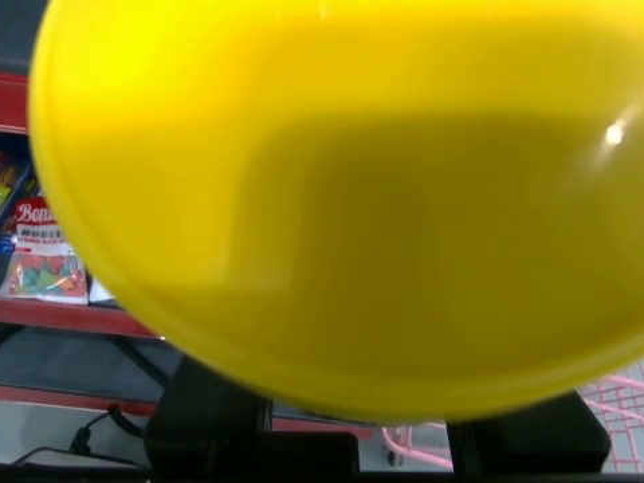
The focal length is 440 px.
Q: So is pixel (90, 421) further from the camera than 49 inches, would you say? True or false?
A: false
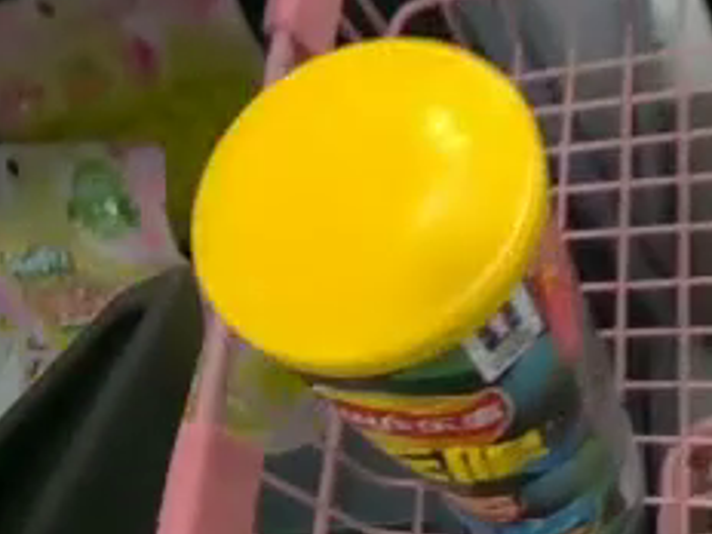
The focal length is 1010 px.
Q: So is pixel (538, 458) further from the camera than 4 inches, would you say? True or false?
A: true
